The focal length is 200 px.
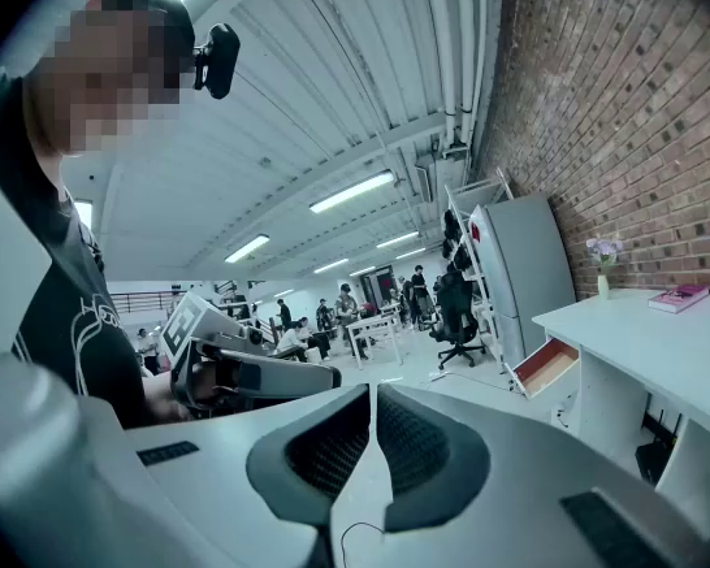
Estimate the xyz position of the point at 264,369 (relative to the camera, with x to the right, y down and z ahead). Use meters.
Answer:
(-0.071, 0.066, 0.141)

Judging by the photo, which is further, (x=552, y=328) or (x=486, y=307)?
(x=486, y=307)

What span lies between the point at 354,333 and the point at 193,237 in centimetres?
344.6

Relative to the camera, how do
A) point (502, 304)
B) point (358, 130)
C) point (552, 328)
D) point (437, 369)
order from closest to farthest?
1. point (552, 328)
2. point (502, 304)
3. point (358, 130)
4. point (437, 369)

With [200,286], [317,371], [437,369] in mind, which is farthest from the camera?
[200,286]

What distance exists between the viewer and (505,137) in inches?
51.07

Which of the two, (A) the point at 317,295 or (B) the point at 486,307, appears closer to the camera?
(B) the point at 486,307

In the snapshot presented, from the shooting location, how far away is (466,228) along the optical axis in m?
1.783

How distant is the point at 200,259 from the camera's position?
360.3 cm

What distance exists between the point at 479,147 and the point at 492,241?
69.20 inches

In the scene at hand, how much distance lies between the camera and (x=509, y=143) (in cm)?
128.6

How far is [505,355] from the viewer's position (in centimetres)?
149.3

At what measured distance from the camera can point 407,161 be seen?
2.660 meters

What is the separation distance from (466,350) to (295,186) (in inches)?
127.03

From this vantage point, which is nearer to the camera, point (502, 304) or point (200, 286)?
point (502, 304)

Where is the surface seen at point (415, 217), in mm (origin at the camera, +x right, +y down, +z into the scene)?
(1308, -1463, 4047)

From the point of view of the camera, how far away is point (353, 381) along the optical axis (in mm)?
2784

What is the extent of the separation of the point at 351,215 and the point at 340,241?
0.796 meters

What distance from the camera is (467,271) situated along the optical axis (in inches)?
88.70

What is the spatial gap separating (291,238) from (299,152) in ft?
7.660

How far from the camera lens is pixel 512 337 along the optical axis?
1.196 metres

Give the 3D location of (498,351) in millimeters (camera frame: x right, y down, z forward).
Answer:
(1445, 693, 1630)

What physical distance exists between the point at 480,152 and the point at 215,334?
121.78 inches
